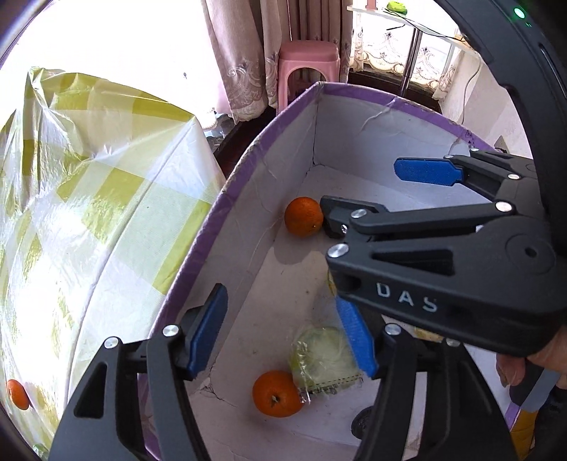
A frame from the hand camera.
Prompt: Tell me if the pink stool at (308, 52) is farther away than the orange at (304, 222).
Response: Yes.

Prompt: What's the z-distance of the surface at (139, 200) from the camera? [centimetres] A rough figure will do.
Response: Approximately 12 cm.

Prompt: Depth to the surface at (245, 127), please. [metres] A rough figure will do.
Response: Approximately 1.10 m.

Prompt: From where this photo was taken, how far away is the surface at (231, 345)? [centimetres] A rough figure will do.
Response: Approximately 18 cm.

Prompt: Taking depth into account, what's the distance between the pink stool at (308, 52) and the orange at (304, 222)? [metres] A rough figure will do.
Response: Approximately 0.94 m.

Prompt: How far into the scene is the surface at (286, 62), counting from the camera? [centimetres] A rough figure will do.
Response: Approximately 75 cm.

